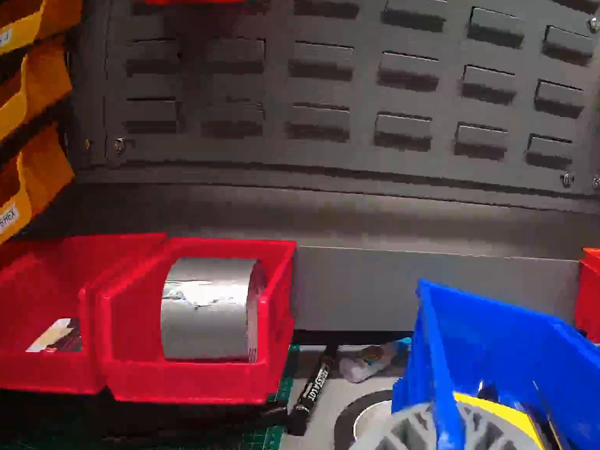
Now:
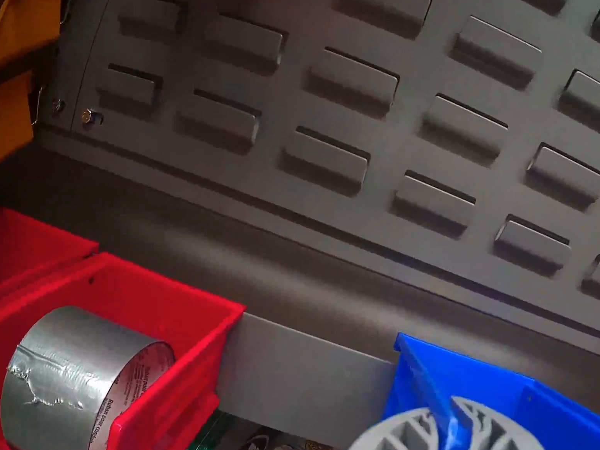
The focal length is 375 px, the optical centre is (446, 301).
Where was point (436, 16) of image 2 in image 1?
out of view
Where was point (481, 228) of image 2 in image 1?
[442, 137]
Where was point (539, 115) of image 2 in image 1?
[458, 46]
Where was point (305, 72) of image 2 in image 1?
[286, 64]
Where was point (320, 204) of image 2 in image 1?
[324, 154]
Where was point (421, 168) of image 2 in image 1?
[388, 107]
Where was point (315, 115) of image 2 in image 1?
[303, 92]
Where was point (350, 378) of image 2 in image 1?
[385, 272]
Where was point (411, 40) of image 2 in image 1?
[354, 19]
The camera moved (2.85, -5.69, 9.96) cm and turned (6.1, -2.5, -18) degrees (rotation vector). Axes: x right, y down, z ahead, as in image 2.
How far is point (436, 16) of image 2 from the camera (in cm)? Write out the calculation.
In image 1: out of view, so can't triangulate
Depth by eye ≈ 20.6 cm
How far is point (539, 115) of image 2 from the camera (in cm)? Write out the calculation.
In image 1: (458, 46)
Lens distortion: too large to triangulate
Depth by eye ≈ 23.0 cm
